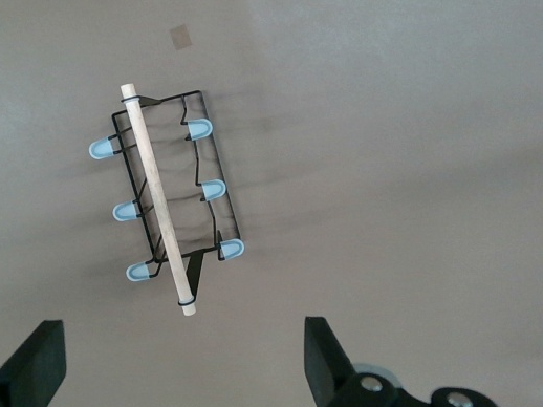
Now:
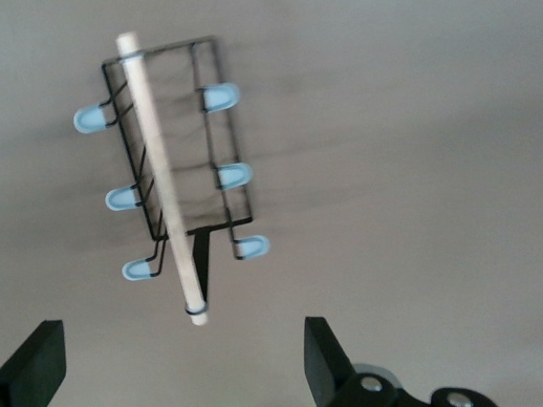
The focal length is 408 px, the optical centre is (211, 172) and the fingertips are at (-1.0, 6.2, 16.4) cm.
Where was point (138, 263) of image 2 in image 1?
[139, 266]
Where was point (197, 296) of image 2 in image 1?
[187, 289]
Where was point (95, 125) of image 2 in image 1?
[105, 153]
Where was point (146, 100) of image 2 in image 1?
[142, 130]
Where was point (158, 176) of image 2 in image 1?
[152, 188]
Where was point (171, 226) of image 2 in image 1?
[163, 228]
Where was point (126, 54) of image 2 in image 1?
[127, 97]
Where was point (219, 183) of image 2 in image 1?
[203, 196]
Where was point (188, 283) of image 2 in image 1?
[178, 277]
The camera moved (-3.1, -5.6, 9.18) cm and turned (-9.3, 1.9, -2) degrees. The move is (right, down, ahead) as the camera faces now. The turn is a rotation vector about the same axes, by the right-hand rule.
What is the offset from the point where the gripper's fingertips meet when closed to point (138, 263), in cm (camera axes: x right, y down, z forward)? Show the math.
Match in image 1: (139, 266)
Lens distortion: small
With the camera's turn undone = (139, 266) rotated by (9.3, -1.9, 2) degrees = (125, 196)
Parallax in y = 196 - 263 = -67 px
Pixels from centre = 196 - 172 = 24 px
Depth = (focal length * move down - pixels from centre * move ahead) / parallax = (408 * (-5.6) - 24 * 9.18) / (-67) = (-2284.8 - 220.32) / (-67) = -2505.12 / (-67) = 37.4 cm
Right of the camera = (x - centre x) * depth / focal length = (138 - 211) * 37.4 / 408 = -6.7 cm
Down from the camera = (y - centre y) * depth / focal length = (263 - 172) * 37.4 / 408 = 8.3 cm
From the fingertips = (right, down, depth) - fingertips = (-6.7, 8.3, 37.4) - (-1.0, 6.2, 16.4) = (-5.7, 2.1, 21.0) cm
Would the fingertips close on that exact spot? no
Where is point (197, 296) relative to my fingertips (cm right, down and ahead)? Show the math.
Match in image 1: (187, 289)
Lens distortion: small
With the camera's turn undone = (187, 289) rotated by (9.3, -1.9, 2) degrees = (172, 219)
Parallax in y = 219 - 296 = -77 px
Pixels from centre = 219 - 172 = 47 px
Depth = (focal length * move down - pixels from centre * move ahead) / parallax = (408 * (-5.6) - 47 * 9.18) / (-77) = (-2284.8 - 431.46) / (-77) = -2716.26 / (-77) = 35.3 cm
Right of the camera = (x - centre x) * depth / focal length = (197 - 211) * 35.3 / 408 = -1.2 cm
Down from the camera = (y - centre y) * depth / focal length = (296 - 172) * 35.3 / 408 = 10.7 cm
From the fingertips = (right, down, depth) - fingertips = (-1.2, 10.7, 35.3) - (-1.0, 6.2, 16.4) = (-0.2, 4.5, 18.9) cm
Would the fingertips close on that exact spot? no
